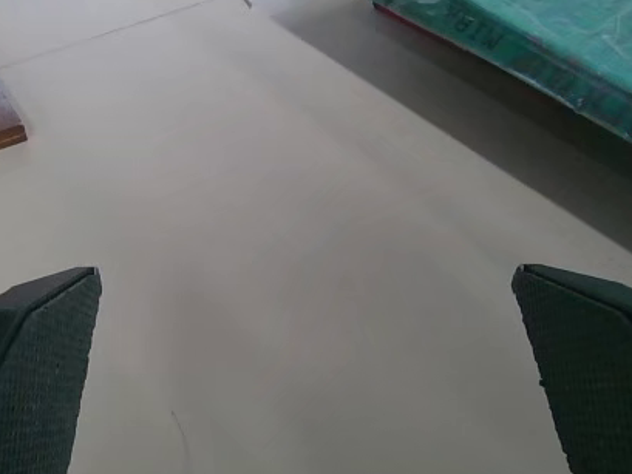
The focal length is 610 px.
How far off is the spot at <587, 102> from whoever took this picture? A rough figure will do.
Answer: Around 23 centimeters.
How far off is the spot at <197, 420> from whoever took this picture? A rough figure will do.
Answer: Around 15 centimeters.
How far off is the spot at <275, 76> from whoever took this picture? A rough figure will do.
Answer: Around 26 centimeters.
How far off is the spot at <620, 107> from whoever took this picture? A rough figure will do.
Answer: Around 22 centimeters.
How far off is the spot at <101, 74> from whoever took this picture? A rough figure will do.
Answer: Around 25 centimeters.
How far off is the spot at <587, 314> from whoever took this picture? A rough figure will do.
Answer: Around 8 centimeters.
